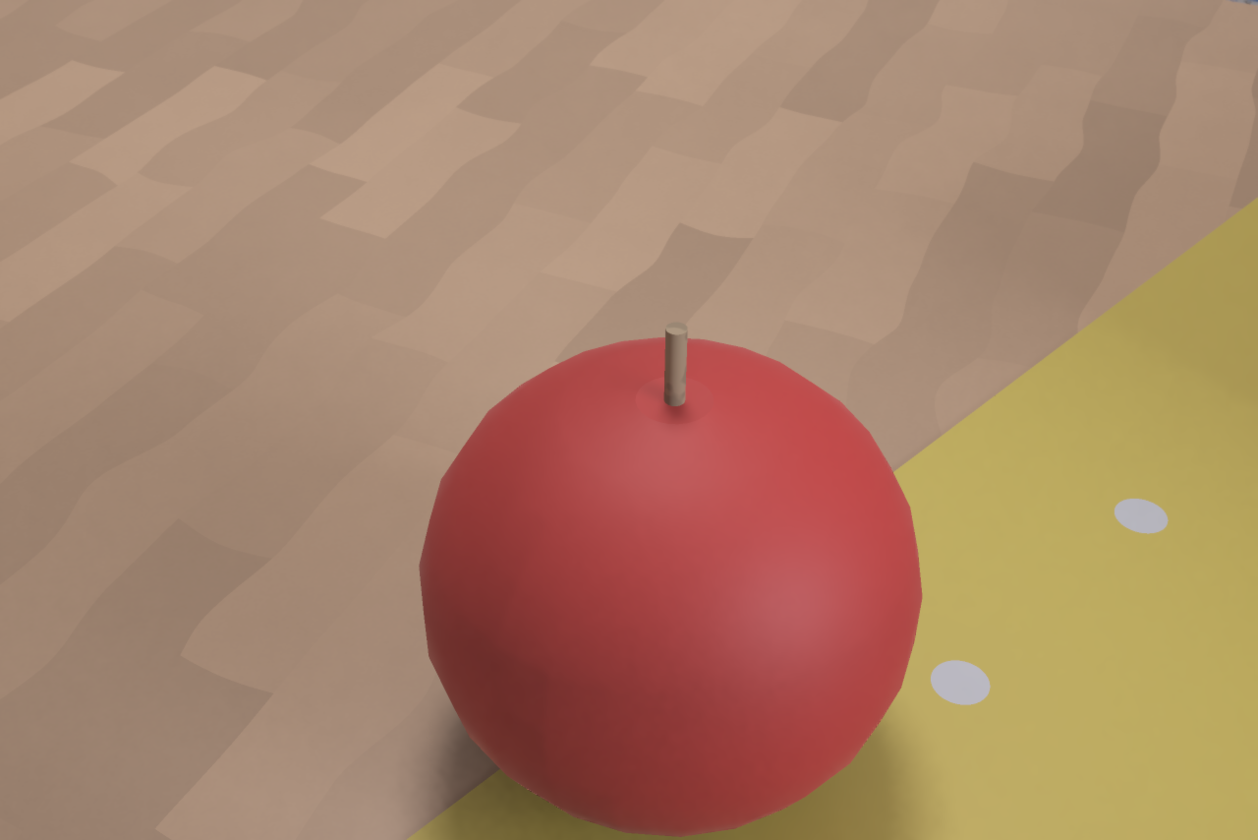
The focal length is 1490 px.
Along the viewing direction, how far away is point <3, 524>? -> 24.5 centimeters.
Estimate depth: point <1017, 105>. -> 36.4 centimeters.
Is point <501, 343> nearer to the camera than point <681, 827>, or the other way round? -> Point <681, 827>.
what is distance of point <673, 452> to the camera -> 16.8 centimeters.
Would you say point <698, 485> lies more than 7 centimeters from where the camera is? (yes/no) -> Yes.
Given 10 centimeters, is point <544, 520> nearer the camera than that? (yes/no) -> No.
